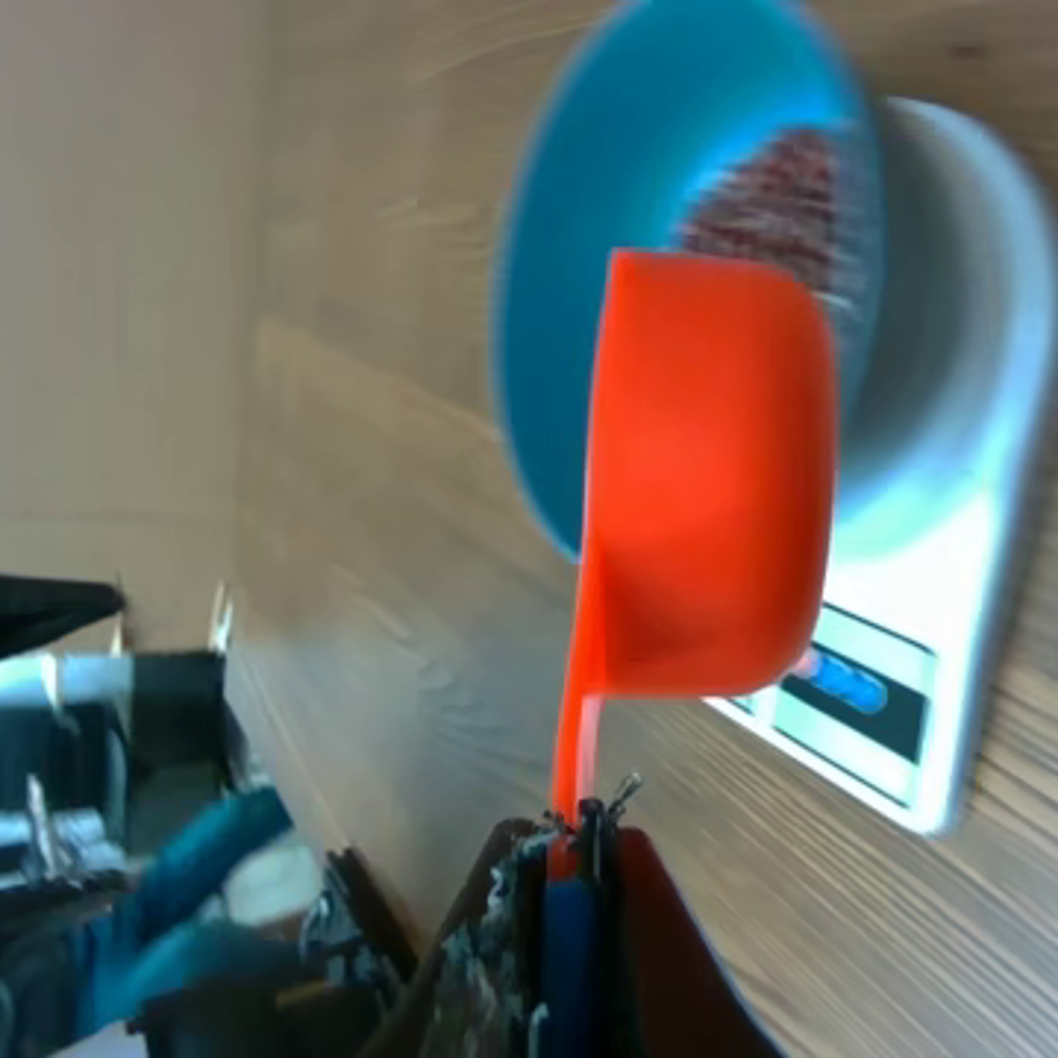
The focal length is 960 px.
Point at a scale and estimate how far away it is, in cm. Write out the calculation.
Pixel: (871, 715)
Edge pixels: (826, 781), (1014, 153)
Size in the image = √((1014 − 826)² + (781 − 153)²) = 656 px
Physical size ≈ 20.4 cm
Distance from the camera = focal length × physical size / size in the image = 960 × 20.4 / 656 = 29.9 cm
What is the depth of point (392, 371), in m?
0.68
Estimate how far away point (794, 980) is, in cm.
35.7
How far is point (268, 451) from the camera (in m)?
0.93
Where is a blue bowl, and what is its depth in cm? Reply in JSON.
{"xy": [700, 74], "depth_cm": 29.2}
